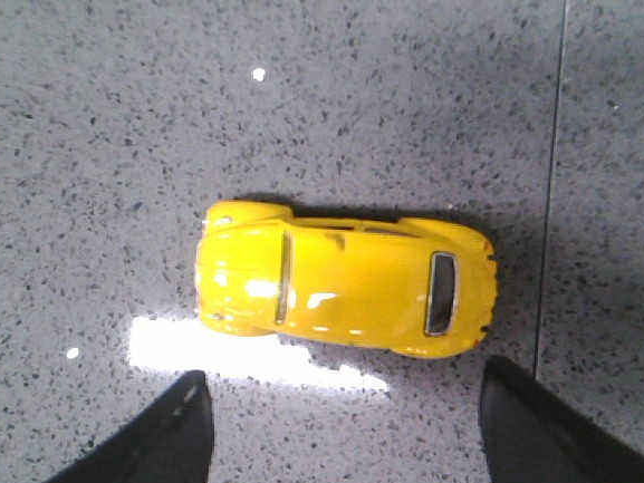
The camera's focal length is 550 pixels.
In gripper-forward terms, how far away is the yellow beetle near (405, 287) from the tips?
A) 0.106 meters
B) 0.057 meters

B

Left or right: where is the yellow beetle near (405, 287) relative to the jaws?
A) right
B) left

A

